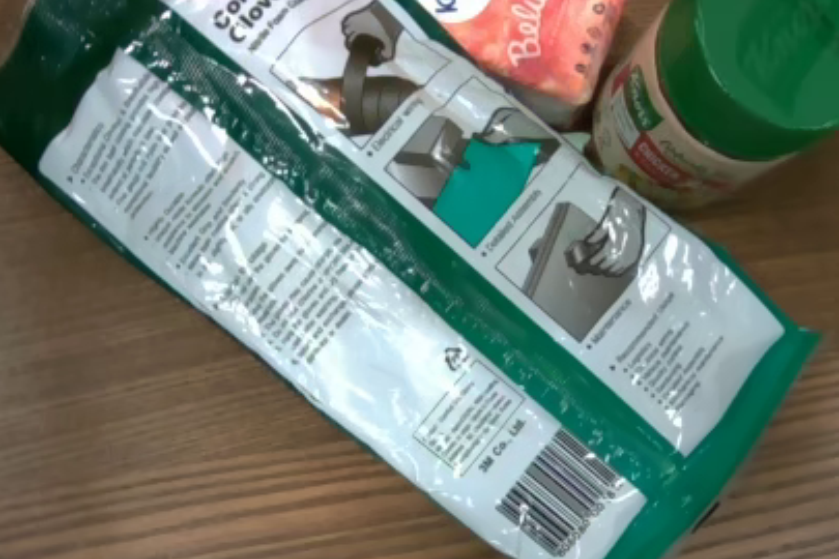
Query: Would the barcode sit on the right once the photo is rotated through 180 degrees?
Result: No.
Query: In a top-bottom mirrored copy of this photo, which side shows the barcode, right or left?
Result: Right.
